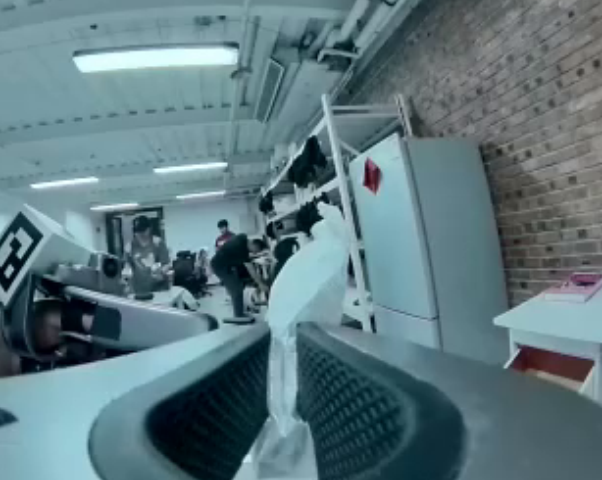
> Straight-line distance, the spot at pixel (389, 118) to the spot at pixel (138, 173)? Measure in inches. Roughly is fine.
I get 146 in.
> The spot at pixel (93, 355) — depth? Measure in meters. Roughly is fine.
It's about 0.17 m away.
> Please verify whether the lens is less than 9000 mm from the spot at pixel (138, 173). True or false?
True
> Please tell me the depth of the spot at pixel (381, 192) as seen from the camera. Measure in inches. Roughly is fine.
Looks like 62 in.
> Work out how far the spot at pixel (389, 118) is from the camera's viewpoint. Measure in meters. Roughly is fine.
Approximately 2.15 m.
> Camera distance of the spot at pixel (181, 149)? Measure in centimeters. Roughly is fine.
The spot at pixel (181, 149) sits about 417 cm away.
